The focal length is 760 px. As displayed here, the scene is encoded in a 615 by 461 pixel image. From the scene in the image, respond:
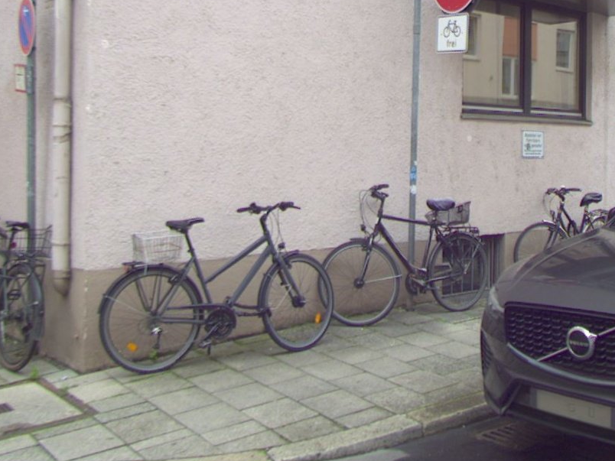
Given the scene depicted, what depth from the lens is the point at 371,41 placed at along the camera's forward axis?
673cm

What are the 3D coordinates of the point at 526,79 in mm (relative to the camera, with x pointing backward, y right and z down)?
(-8115, 2422, -1591)

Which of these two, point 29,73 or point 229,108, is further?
point 229,108

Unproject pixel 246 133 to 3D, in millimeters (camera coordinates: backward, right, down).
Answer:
(-6061, -479, -754)

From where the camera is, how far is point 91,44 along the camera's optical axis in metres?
5.27

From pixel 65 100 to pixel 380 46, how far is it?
2.83 m

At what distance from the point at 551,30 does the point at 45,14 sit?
233 inches

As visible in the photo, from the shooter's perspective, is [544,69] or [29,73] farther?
[544,69]

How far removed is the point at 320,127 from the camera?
254 inches

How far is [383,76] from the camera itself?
686 centimetres

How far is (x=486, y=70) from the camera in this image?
26.8ft

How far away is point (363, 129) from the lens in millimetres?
6766

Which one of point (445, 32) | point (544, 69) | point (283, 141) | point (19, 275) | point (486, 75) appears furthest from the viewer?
point (445, 32)

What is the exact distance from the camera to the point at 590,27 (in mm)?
8711

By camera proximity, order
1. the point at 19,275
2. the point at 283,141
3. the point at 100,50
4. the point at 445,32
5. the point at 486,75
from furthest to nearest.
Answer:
the point at 445,32 > the point at 486,75 > the point at 283,141 > the point at 19,275 > the point at 100,50

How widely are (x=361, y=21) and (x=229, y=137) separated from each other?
5.48 feet

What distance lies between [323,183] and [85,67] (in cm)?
220

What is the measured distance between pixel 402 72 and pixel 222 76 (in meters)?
1.95

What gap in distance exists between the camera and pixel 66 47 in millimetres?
5386

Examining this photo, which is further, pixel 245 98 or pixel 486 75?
pixel 486 75

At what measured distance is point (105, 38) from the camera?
5.33 metres

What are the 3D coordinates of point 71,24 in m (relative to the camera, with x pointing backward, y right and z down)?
(-5.39, -1.67, -1.41)

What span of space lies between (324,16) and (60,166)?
8.19 ft
